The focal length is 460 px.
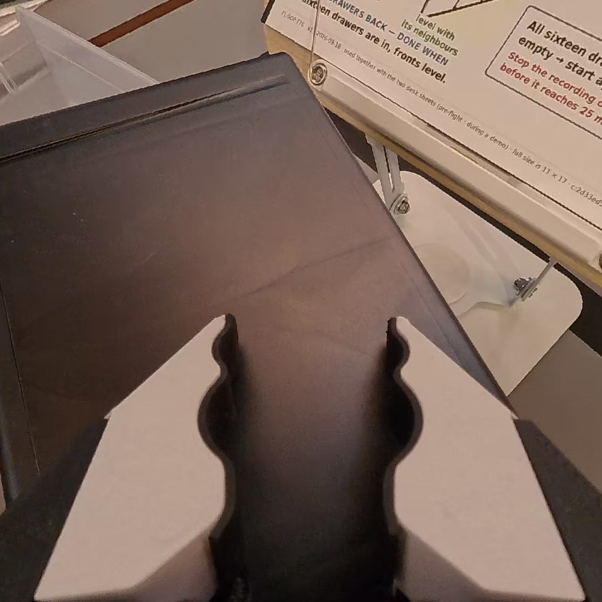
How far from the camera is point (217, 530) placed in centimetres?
6.6

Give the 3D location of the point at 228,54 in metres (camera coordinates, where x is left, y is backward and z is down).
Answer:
(0.083, -0.596, -0.282)

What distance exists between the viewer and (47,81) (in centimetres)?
50.7

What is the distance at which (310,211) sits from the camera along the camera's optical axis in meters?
0.189

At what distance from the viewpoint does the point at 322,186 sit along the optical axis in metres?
0.196

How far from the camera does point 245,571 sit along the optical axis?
0.396 feet

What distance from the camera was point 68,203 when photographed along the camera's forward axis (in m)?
0.195

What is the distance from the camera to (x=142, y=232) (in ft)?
0.611

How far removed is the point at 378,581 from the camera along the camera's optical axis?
0.118 meters

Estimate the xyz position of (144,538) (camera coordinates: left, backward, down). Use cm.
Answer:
(2.3, -6.5, 3.6)

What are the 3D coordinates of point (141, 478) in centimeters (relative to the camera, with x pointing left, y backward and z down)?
(2.7, -7.5, 3.1)

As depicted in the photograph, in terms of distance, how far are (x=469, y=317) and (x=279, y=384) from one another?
0.957ft

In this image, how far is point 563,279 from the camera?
413 millimetres
